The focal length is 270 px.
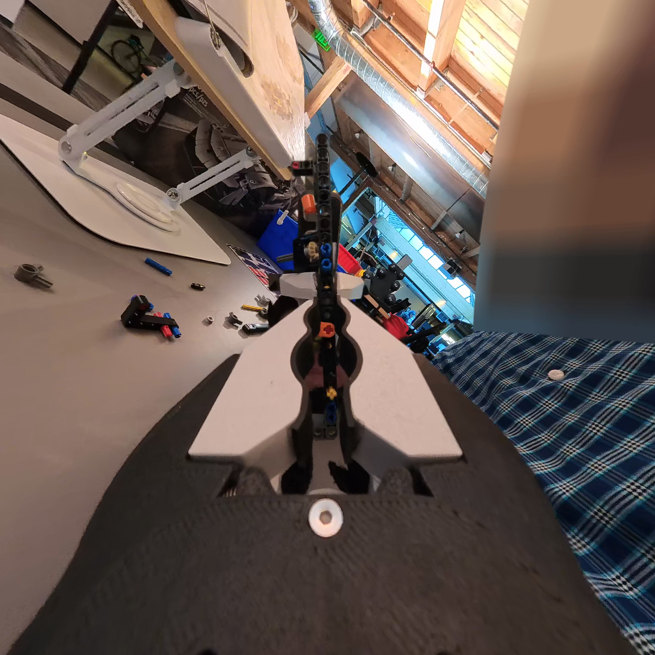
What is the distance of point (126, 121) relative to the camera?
9.90 inches

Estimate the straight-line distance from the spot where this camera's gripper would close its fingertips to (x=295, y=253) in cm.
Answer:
6.0

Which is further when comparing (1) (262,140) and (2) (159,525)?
(1) (262,140)

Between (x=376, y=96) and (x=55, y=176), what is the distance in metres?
5.088

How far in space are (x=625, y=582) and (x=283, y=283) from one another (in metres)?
0.254

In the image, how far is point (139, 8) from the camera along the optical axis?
172 mm

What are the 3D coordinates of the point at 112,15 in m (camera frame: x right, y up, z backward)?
(-1.267, 1.837, -1.617)

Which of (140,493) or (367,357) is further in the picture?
(367,357)

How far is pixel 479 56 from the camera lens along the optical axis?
3.066 meters

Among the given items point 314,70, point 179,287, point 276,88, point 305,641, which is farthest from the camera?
point 314,70

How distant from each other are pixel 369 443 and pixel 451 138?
4.479m

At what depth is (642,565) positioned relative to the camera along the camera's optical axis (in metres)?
0.142

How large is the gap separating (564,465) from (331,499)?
227 millimetres

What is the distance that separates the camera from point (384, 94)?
11.773 ft

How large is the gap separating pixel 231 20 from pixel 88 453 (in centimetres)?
30.8

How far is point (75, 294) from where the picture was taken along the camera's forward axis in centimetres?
17.4

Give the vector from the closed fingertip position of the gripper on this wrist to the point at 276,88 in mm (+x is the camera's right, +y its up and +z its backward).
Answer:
(-67, 294, -204)

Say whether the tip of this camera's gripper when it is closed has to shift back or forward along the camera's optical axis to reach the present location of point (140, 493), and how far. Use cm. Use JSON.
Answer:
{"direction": "back", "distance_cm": 9.5}

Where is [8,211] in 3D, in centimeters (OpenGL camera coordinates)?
(-21.3, 7.7, -18.3)

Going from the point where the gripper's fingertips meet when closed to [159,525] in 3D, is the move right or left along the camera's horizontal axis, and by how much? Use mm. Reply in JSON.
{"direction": "left", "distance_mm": 32}

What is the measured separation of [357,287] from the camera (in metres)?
0.192

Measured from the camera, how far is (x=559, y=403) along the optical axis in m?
0.230

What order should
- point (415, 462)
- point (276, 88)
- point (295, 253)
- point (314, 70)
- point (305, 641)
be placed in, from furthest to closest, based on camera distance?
point (314, 70), point (276, 88), point (295, 253), point (415, 462), point (305, 641)

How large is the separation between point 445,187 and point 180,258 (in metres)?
4.592

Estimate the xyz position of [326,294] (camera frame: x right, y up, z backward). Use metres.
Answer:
(0.000, 0.017, -0.139)

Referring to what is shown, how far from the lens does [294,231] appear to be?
65.8 centimetres

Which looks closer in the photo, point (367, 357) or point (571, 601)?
point (571, 601)
